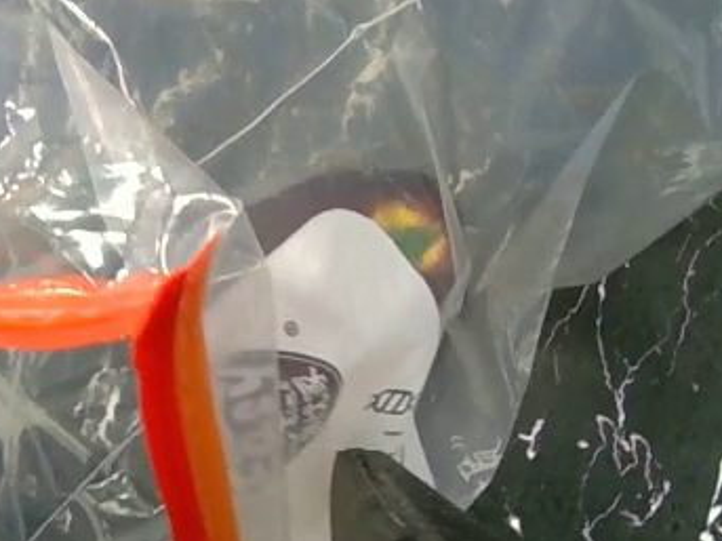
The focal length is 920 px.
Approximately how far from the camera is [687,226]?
1.035 feet

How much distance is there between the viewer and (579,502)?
1.105 ft

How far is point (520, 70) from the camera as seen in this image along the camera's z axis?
34.8cm

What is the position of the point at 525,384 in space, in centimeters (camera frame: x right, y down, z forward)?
(5.9, 4.3, 35.2)

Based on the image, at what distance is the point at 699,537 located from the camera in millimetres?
310

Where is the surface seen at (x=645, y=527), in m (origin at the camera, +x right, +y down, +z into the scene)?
(0.095, 0.088, 0.322)

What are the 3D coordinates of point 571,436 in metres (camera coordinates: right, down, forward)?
(0.074, 0.060, 0.339)

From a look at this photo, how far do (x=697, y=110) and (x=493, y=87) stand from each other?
7.0 cm

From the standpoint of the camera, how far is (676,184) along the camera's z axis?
1.042 ft

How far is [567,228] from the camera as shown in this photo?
13.44 inches

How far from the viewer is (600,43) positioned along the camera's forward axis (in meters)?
0.34

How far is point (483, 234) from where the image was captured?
1.131 feet

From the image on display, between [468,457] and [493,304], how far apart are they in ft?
0.20

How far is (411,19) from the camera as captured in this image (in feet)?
1.19

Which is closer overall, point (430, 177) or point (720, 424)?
point (720, 424)

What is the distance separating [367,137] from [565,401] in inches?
4.76

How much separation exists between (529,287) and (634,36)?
0.295 ft

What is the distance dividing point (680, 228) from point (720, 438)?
0.07 m

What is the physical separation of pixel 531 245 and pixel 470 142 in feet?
0.14
